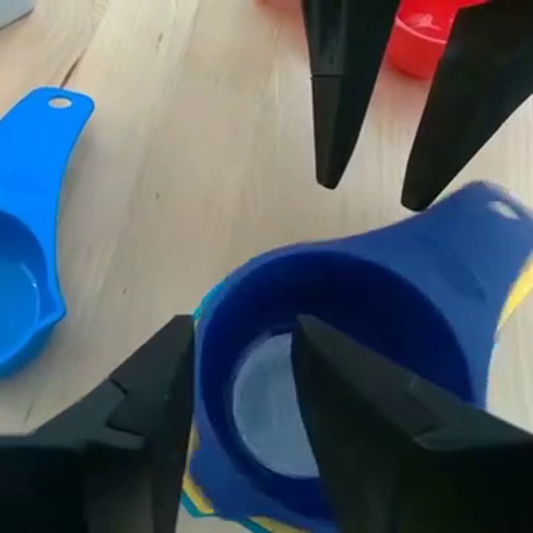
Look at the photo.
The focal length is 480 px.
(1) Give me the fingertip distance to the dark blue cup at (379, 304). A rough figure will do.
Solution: 6cm.
